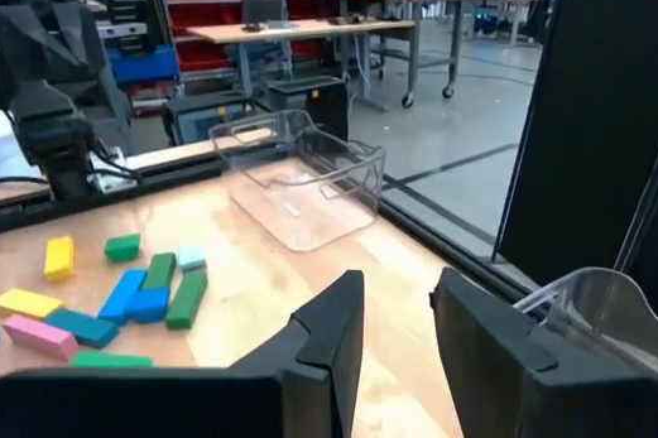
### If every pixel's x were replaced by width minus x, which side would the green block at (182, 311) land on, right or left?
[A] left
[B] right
B

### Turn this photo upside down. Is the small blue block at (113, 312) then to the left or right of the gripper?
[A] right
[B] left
A

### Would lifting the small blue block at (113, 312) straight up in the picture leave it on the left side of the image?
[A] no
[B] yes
B

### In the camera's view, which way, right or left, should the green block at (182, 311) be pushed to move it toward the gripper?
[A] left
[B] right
B

